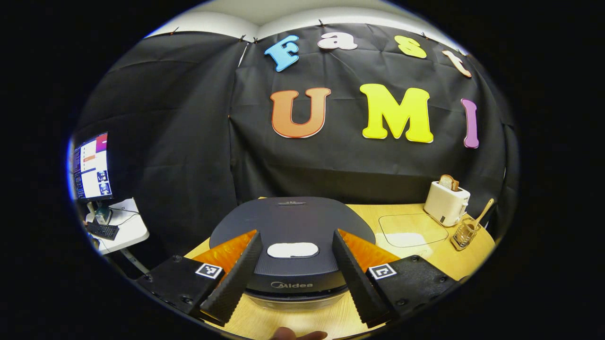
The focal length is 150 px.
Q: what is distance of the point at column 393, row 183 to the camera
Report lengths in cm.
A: About 57.8 centimetres.
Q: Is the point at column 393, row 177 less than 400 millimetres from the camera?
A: No
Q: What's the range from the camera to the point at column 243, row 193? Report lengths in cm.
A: 88.8 centimetres or so.
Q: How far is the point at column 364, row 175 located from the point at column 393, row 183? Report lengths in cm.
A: Roughly 14.6 centimetres.
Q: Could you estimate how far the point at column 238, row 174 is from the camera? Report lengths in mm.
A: I'd say 853 millimetres.
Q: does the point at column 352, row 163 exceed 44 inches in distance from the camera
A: No
